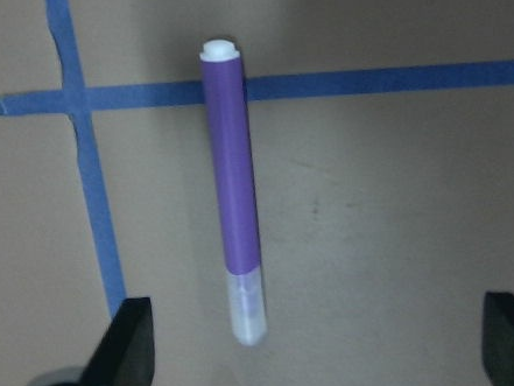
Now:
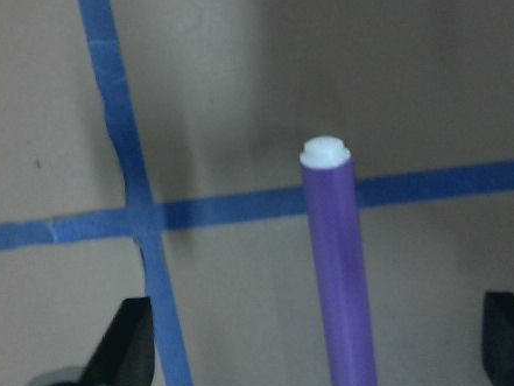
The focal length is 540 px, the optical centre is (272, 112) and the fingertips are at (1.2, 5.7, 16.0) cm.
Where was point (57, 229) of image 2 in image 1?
[7, 104]
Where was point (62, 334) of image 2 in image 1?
[10, 190]
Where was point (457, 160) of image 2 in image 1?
[326, 66]
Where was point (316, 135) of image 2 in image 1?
[214, 38]
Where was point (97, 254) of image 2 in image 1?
[39, 126]
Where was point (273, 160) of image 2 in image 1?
[182, 58]
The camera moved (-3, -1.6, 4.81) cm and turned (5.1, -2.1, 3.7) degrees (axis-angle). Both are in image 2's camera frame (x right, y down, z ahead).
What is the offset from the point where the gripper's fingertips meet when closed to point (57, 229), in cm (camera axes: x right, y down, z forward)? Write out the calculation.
In image 1: (7, 104)
Lens distortion: small
Without the rotation = (7, 104) rotated by (-5.1, 2.1, -3.7) degrees = (32, 168)
Shift in y = 168 - 229 = -61 px
Pixels from centre = 168 - 112 = 56 px
Depth = (focal length * move down - pixels from centre * move ahead) / shift = (540 * (-1.6) - 56 * 4.81) / (-61) = (-864 - 269.36) / (-61) = -1133.36 / (-61) = 18.6 cm
Right of the camera = (x - centre x) * depth / focal length = (57 - 272) * 18.6 / 540 = -7.4 cm
Down from the camera = (y - centre y) * depth / focal length = (229 - 112) * 18.6 / 540 = 4.0 cm
Offset = (right, down, depth) - fingertips = (-7.4, 4.0, 18.6) - (1.2, 5.7, 16.0) = (-8.6, -1.7, 2.6) cm
Between the fingers? no
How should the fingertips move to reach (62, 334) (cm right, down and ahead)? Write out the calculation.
In image 1: (10, 190)
Lens distortion: small
Without the rotation = (10, 190) rotated by (-5.1, 2.1, -3.7) degrees = (37, 254)
Shift in y = 254 - 334 = -80 px
Pixels from centre = 254 - 112 = 142 px
Depth = (focal length * move down - pixels from centre * move ahead) / shift = (540 * (-1.6) - 142 * 4.81) / (-80) = (-864 - 683.02) / (-80) = -1547.02 / (-80) = 19.3 cm
Right of the camera = (x - centre x) * depth / focal length = (62 - 272) * 19.3 / 540 = -7.5 cm
Down from the camera = (y - centre y) * depth / focal length = (334 - 112) * 19.3 / 540 = 7.9 cm
Offset = (right, down, depth) - fingertips = (-7.5, 7.9, 19.3) - (1.2, 5.7, 16.0) = (-8.7, 2.2, 3.3) cm
Between the fingers? no
